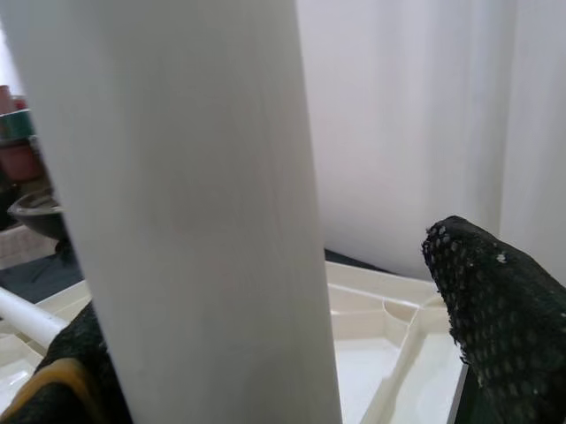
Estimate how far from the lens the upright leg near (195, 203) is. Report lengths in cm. 5.4 centimetres
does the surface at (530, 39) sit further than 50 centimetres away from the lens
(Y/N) N
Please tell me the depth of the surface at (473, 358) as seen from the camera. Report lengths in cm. 7.4 centimetres
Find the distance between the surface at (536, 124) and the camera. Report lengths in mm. 342 millimetres
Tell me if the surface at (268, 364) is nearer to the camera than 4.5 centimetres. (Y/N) N
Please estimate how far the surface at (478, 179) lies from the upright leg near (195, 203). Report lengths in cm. 38.3 centimetres
